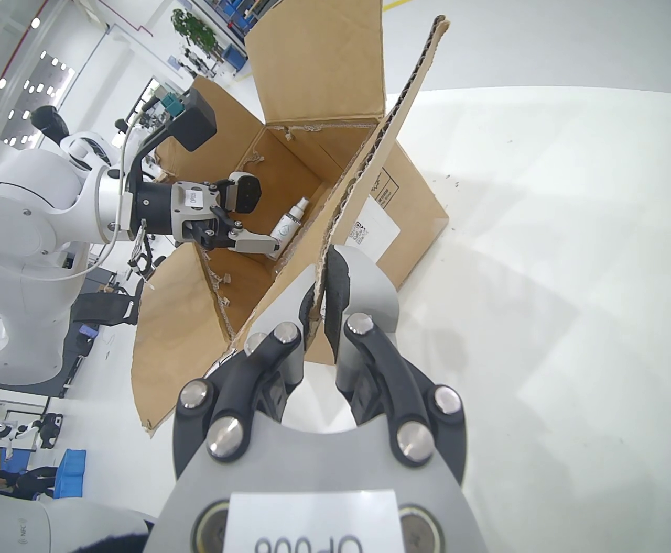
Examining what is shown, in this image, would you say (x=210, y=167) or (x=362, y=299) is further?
(x=210, y=167)

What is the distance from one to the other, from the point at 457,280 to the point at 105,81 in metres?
7.93

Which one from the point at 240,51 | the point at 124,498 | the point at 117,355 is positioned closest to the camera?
the point at 124,498

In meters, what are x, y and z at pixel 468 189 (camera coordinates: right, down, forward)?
(0.174, -0.097, 0.299)

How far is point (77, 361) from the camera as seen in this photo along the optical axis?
12.770 feet

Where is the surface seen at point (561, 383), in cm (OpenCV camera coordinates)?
(18.8, 9.1, 18.4)

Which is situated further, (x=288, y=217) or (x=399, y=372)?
(x=288, y=217)

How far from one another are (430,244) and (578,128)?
0.19m

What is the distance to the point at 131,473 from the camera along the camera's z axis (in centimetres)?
181.2

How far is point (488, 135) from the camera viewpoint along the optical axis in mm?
306

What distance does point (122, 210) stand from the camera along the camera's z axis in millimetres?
226

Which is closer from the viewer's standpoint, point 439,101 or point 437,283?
point 437,283

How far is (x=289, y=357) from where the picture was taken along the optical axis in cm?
8.0

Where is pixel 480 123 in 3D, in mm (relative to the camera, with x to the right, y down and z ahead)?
(208, -195, 319)

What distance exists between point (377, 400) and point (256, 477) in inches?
1.42

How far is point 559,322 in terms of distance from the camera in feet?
0.65

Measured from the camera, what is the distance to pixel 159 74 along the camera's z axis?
213.74 inches

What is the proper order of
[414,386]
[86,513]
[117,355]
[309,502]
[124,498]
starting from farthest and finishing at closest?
[117,355], [124,498], [86,513], [414,386], [309,502]

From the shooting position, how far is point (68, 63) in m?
4.64

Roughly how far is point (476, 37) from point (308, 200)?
161.2cm

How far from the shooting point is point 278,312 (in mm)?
95

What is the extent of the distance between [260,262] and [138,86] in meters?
7.64

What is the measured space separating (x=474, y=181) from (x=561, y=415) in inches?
9.81
